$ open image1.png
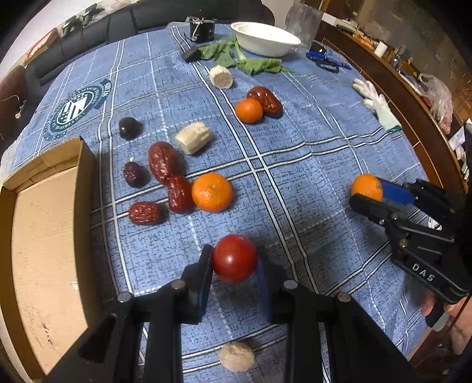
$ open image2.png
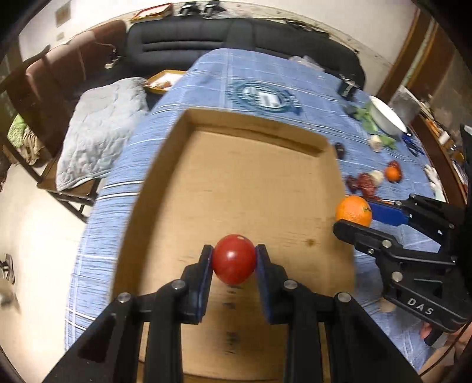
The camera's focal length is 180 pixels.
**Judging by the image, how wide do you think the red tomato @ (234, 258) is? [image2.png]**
27 millimetres

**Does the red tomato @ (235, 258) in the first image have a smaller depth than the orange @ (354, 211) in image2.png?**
yes

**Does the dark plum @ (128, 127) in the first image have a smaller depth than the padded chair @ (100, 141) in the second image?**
yes

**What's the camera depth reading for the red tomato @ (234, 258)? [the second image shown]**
104 millimetres

